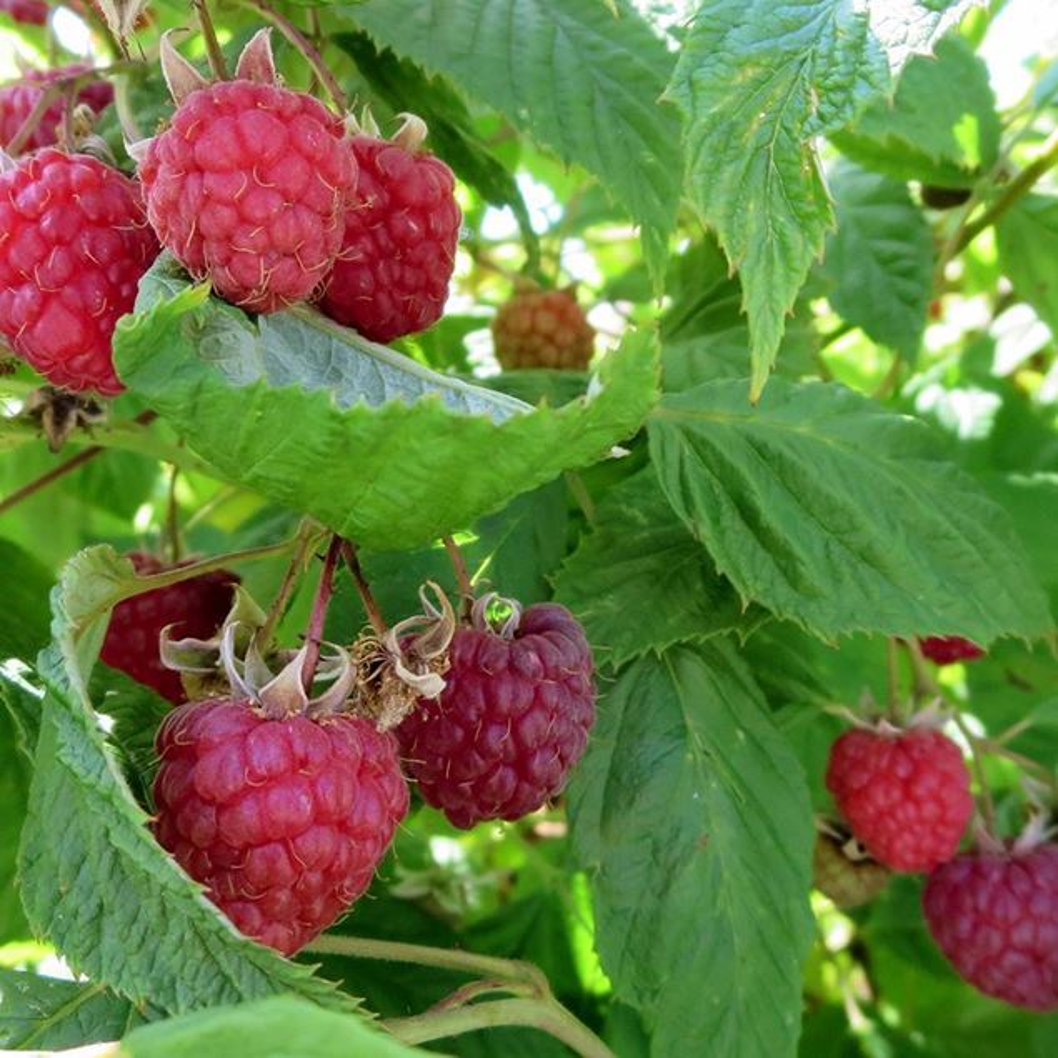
[request] Let me know the depth of the hairy stem seen at <434, 958>. In millimetres, please. No need to be exact. Just the number.
[reply] 235
[request] I'm trying to figure out if the raspberry seen at <275, 812> or the fruit stalk seen at <957, 717> is closer to the camera. Which?
[reply] raspberry
[request] With the gripper opened to 20 millimetres, will the cluster of raspberries seen at <340, 765> fit between the fingers? Return a boolean.
[reply] False
[request] Could you tell me whether the raspberry seen at <275, 812> would fit into a gap 8 millimetres wide? Return a boolean.
[reply] False
[request] What's the actual width across the hairy stem seen at <434, 958>? In millimetres, please. No need to be exact. Just the number.
[reply] 2
[request] Length of the fruit stalk seen at <957, 717> (longest side)? In millimetres, please. No need to be exact. Just the number.
[reply] 28
